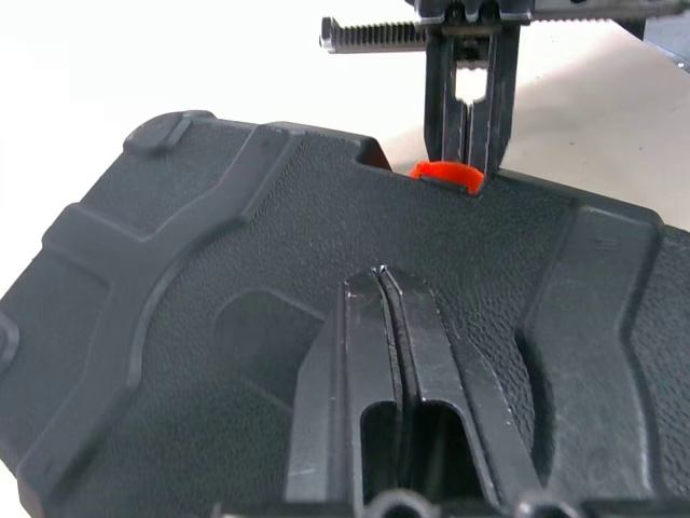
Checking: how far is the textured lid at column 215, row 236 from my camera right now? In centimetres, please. Estimated at 12.3 centimetres.
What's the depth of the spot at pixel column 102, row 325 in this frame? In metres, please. It's 0.119 metres away.
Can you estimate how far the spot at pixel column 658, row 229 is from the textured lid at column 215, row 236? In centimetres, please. Close to 11.7 centimetres.
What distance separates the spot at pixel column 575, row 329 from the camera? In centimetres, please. I'd say 9.4 centimetres.
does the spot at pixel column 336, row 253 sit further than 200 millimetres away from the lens no
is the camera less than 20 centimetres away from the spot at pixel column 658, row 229 yes
